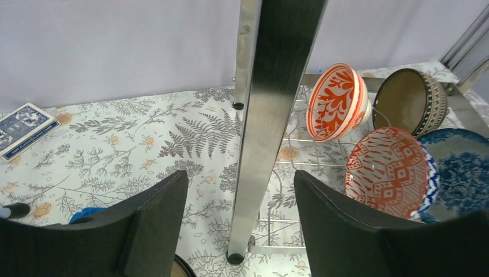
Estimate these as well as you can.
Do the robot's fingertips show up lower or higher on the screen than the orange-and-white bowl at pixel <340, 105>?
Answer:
lower
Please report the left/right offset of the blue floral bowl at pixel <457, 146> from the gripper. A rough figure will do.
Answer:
right 10 inches
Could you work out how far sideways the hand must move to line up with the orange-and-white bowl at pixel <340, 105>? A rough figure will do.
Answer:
right 6 inches
